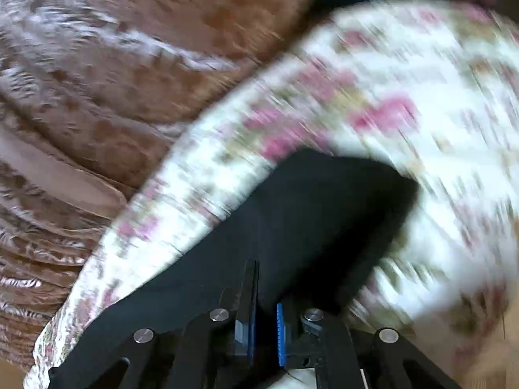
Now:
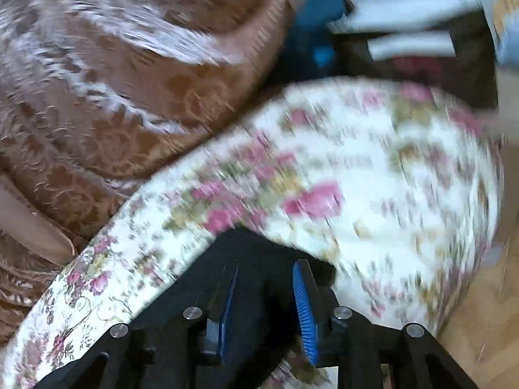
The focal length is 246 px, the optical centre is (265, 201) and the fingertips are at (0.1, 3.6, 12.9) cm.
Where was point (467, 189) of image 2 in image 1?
out of view
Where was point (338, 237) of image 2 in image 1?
[418, 150]
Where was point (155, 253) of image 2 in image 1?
[207, 189]
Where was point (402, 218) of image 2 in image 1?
[485, 133]
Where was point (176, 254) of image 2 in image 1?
[231, 187]
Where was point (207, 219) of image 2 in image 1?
[266, 147]
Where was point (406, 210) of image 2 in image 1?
[488, 125]
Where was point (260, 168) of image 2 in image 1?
[318, 91]
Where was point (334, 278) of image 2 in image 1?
[417, 198]
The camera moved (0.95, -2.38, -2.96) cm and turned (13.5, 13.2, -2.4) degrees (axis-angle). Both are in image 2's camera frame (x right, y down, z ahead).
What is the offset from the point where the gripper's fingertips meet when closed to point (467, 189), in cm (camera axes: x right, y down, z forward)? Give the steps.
Same point in image 1: out of view, so can't triangulate
Depth ≈ 16.5 cm
Right of the camera ≈ 18.2 cm
Down from the camera ≈ -1.1 cm
From the fingertips = (right, down, depth) − fingertips = (18.2, -1.1, 16.5) − (0.1, 3.6, 12.9) = (18.1, -4.7, 3.6) cm
Between the fingers? no
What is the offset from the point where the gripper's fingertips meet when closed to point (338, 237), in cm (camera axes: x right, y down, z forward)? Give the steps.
Same point in image 1: (418, 150)
Lens distortion: too large to triangulate
Depth ≈ 19.9 cm
Right of the camera ≈ 6.1 cm
Down from the camera ≈ 3.1 cm
From the fingertips = (right, down, depth) − fingertips = (6.1, 3.1, 19.9) − (0.1, 3.6, 12.9) = (6.0, -0.5, 7.0) cm
Between the fingers? no
